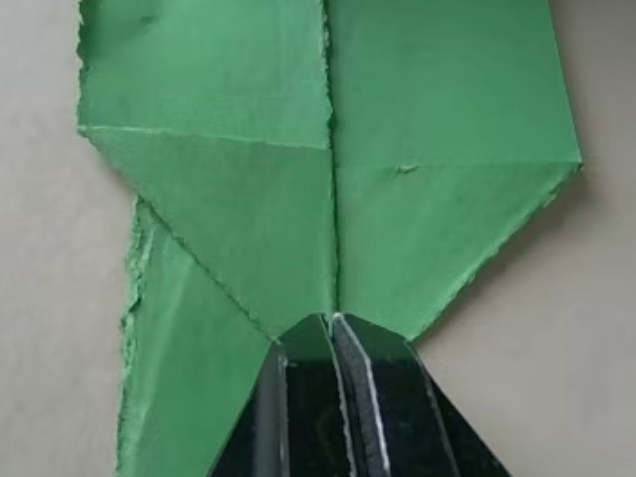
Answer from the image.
- Of the point at column 430, row 461 and the point at column 519, row 176, which lies nearer to the camera?
- The point at column 430, row 461.
- How far is the point at column 185, row 56 from me, looking through this camera? I need it in cm.
- ~12.3 centimeters.
- How far into the scene is the point at column 427, row 315, counting from the camera? I need it in cm.
- ~10.7 centimeters.
- From the camera's point of view, is the point at column 555, row 423 more than 20 centimeters away?
- No.
- Let me know the depth of the point at column 302, row 154. I need it in cm.
- ~11.5 centimeters.
- Could you estimate how far the point at column 94, row 353 is from the camera? I need it in cm.
- ~10.1 centimeters.
